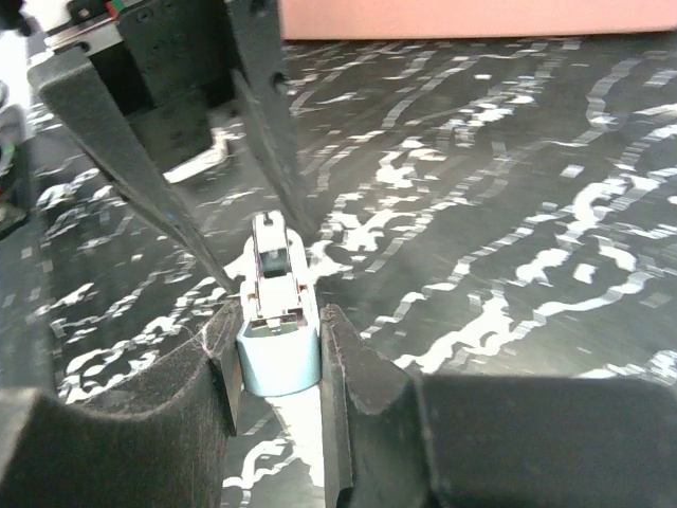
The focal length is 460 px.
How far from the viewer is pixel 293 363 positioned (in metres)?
0.13

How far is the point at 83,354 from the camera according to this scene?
36.5cm

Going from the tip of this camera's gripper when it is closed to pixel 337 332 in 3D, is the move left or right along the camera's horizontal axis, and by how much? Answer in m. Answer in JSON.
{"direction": "right", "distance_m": 0.018}

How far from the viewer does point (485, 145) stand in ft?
1.08

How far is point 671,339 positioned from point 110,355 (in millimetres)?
375

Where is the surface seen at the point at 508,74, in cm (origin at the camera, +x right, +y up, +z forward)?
(12.4, 13.1, 34.5)

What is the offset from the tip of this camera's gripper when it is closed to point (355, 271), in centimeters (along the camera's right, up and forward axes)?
(3.0, 0.7, 17.2)

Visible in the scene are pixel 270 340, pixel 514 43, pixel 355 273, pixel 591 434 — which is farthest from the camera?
pixel 514 43

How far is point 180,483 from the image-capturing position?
3.00 inches

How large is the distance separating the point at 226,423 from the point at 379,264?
0.21 m

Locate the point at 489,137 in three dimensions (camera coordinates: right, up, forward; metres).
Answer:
(0.105, 0.082, 0.330)

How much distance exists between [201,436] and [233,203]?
0.996 feet

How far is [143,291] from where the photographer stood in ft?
1.22

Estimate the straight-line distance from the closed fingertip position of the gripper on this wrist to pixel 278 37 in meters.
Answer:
0.11

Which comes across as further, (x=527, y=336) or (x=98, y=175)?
(x=98, y=175)

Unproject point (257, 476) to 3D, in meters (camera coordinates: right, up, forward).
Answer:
(-0.051, -0.141, 0.285)

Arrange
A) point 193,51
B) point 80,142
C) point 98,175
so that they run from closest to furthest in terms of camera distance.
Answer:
1. point 80,142
2. point 193,51
3. point 98,175

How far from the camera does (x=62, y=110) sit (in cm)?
15.5

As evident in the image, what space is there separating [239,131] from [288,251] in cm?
28.8

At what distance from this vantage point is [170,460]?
7.1 cm

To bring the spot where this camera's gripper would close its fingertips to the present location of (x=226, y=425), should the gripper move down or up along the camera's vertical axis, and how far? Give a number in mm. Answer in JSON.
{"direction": "down", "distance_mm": 27}

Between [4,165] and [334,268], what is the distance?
16.52 inches

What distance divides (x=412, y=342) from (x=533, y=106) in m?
0.18

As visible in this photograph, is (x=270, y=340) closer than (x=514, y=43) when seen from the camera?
Yes

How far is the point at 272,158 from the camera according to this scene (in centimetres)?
21.0

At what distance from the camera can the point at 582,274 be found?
0.28m
